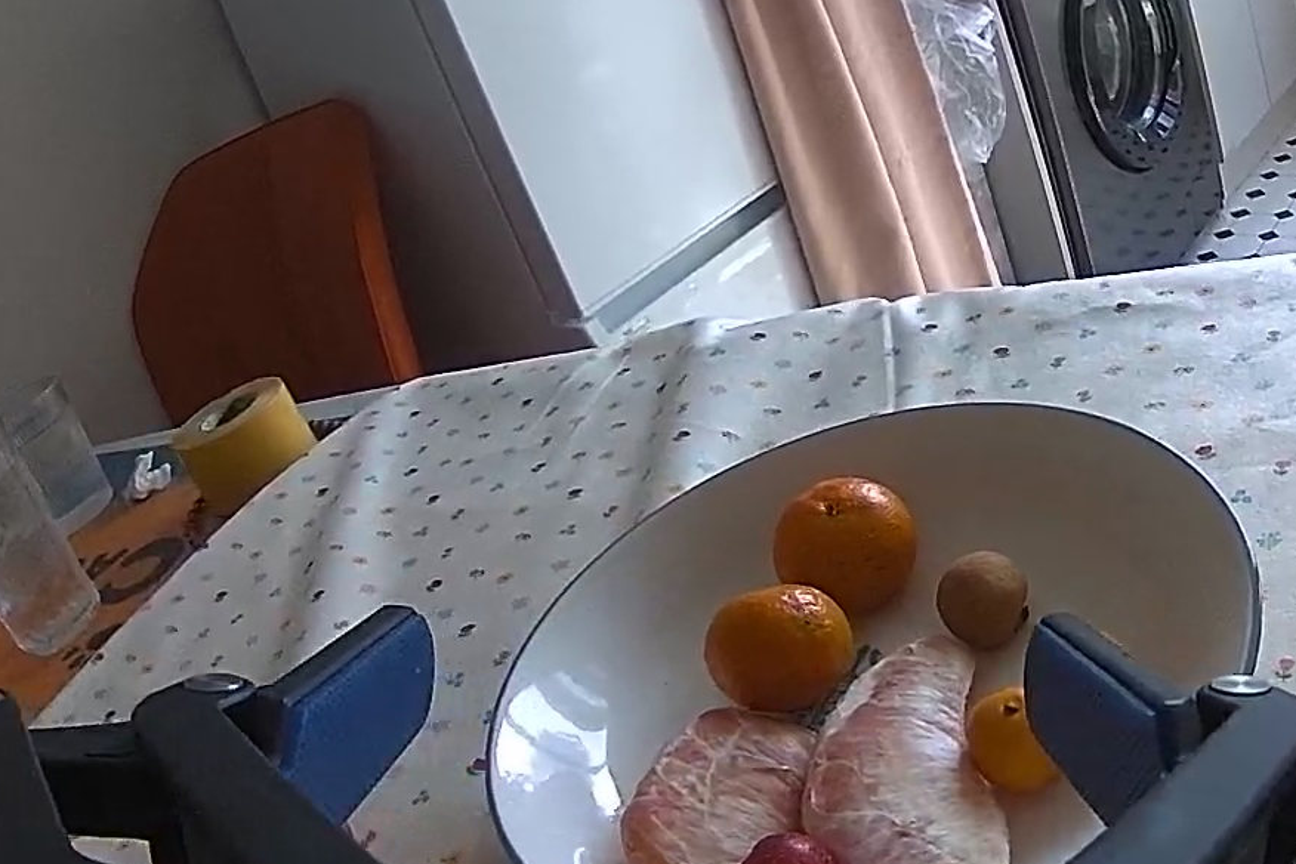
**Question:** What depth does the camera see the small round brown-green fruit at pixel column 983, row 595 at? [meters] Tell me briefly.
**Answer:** The small round brown-green fruit at pixel column 983, row 595 sits 0.286 meters from the camera.

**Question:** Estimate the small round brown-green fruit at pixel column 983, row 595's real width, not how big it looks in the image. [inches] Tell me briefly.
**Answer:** Edge to edge, the small round brown-green fruit at pixel column 983, row 595 spans 1.0 inches.

